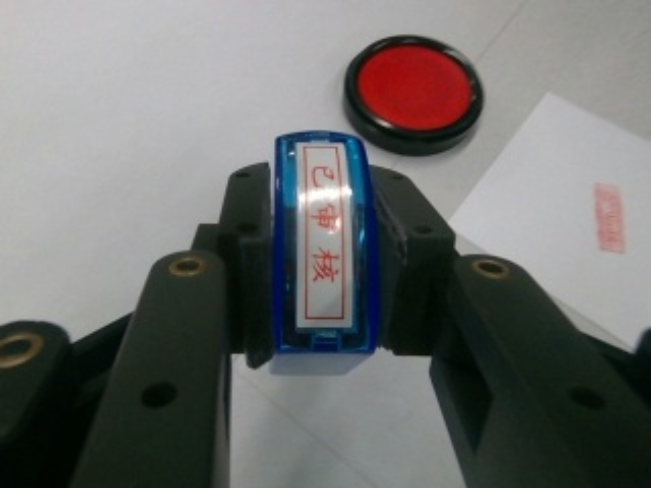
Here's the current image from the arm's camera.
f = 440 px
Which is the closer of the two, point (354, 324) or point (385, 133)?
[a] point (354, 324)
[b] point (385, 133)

a

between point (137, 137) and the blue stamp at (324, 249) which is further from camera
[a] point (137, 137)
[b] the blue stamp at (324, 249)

a

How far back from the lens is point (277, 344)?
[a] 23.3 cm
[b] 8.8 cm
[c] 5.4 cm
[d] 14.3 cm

b

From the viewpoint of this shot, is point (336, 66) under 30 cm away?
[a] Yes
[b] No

a

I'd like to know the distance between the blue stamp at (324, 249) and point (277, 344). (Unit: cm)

2.1 cm

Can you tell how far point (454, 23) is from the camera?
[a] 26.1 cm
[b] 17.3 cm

a

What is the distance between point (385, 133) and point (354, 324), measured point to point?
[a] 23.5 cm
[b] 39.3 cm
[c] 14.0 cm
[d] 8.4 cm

c

